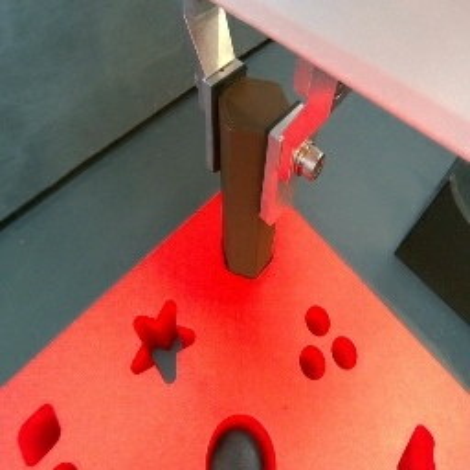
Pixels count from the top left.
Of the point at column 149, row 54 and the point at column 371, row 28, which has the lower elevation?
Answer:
point at column 149, row 54
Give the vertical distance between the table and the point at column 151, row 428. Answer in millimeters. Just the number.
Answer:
50
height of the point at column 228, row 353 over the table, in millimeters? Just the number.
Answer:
50
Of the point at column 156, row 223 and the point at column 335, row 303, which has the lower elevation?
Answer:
point at column 156, row 223
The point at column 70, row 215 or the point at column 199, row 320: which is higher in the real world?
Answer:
point at column 199, row 320
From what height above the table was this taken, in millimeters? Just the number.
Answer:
216
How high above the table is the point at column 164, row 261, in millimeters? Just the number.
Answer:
49
